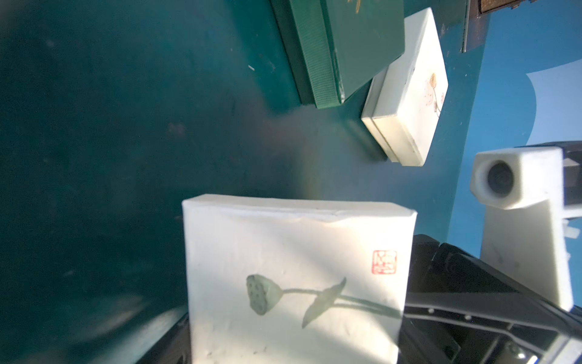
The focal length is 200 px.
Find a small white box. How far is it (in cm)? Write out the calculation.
Location: (273, 254)
Opposite edges: (187, 279), (407, 279)
Size in pixels = 407 − 187 = 220 px
True size ≈ 7.8 cm
Distance from the camera = focal length × true size ÷ size in pixels = 200 × 7.8 ÷ 220 = 7.1 cm
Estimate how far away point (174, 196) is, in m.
0.094
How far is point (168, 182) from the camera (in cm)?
9.2
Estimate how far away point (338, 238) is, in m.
0.068
